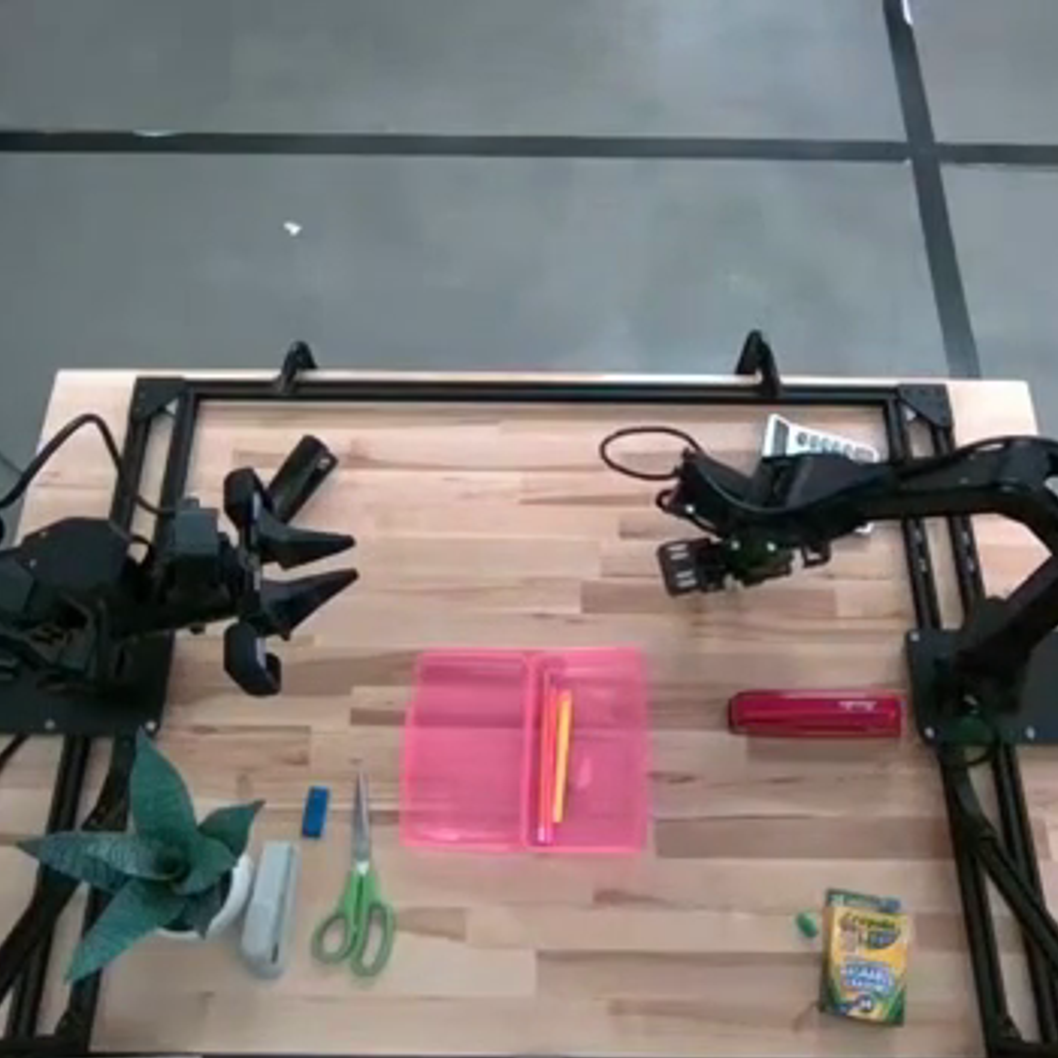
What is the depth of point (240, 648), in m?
0.712
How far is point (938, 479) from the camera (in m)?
0.748
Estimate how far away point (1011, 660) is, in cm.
88.6
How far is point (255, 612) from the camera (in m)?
0.740
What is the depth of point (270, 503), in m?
0.847
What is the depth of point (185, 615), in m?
0.763
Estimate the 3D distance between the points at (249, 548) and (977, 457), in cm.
57.9
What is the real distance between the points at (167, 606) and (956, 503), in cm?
61.9
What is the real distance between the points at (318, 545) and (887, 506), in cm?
46.5
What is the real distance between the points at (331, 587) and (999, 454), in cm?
52.4
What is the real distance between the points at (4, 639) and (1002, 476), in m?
0.853
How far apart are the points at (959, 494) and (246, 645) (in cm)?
54.8
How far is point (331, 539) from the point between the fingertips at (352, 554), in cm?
2.1
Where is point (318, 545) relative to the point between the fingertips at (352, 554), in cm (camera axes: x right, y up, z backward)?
-2.9, 0.7, -0.8
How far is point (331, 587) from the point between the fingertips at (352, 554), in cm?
3.2
